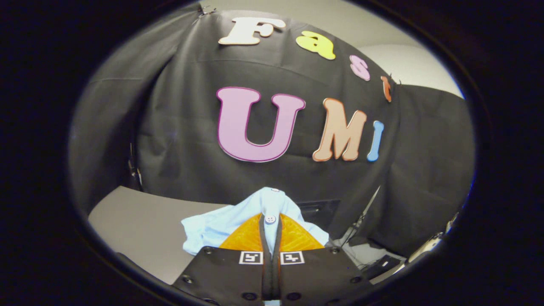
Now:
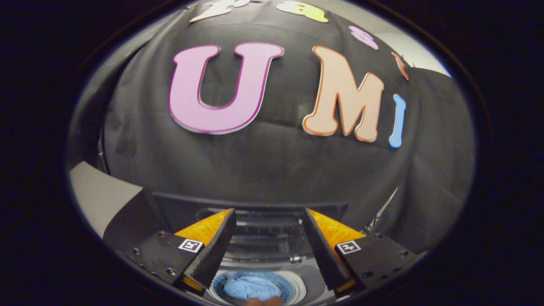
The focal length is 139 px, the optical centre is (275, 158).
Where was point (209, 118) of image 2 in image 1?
[253, 152]
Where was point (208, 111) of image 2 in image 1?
[253, 147]
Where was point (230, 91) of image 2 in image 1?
[269, 134]
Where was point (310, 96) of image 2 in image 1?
[317, 136]
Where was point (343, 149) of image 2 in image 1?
[336, 167]
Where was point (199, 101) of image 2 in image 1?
[246, 140]
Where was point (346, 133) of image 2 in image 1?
[336, 157]
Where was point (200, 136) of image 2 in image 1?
[244, 163]
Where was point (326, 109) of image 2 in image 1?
[326, 145]
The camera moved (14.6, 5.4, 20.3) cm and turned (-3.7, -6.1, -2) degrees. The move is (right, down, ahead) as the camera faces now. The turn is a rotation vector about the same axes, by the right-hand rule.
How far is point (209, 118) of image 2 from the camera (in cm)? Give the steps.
In image 1: (253, 152)
Lens distortion: too large to triangulate
Estimated depth ≈ 31.8 cm
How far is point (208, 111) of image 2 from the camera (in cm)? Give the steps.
In image 1: (253, 147)
Lens distortion: too large to triangulate
Estimated depth ≈ 31.0 cm
